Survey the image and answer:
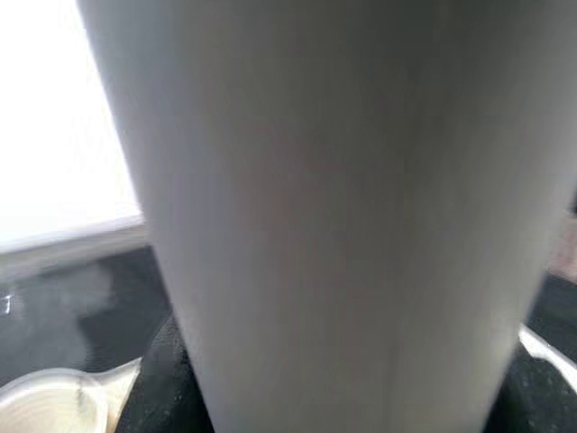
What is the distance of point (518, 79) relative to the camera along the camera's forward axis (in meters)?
0.038

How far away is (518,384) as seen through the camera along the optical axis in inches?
2.49

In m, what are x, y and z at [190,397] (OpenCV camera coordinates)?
(-0.017, 0.032, 0.063)

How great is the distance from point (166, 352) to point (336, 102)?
55 mm

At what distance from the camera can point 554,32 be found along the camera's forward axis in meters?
0.036

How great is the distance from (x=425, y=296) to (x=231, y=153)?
3.1 centimetres

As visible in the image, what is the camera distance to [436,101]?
0.123 feet

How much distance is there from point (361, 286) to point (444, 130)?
2.2 centimetres

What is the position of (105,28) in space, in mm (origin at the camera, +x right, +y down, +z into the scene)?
(-23, -23, 46)

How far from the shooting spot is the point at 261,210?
0.046 m

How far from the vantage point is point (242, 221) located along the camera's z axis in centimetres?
4.8

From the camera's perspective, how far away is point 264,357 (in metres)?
0.058

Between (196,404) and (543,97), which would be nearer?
(543,97)

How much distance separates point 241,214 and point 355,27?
0.025 m

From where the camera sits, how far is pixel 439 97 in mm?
37

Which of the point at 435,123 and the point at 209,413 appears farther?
the point at 209,413

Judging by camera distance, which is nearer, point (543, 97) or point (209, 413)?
point (543, 97)

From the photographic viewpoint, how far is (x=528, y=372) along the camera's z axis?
65 millimetres

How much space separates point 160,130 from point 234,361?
39 millimetres

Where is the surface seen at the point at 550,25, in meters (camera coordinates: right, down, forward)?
(0.025, -0.018, 0.035)

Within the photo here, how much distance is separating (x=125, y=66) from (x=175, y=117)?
1.0 cm
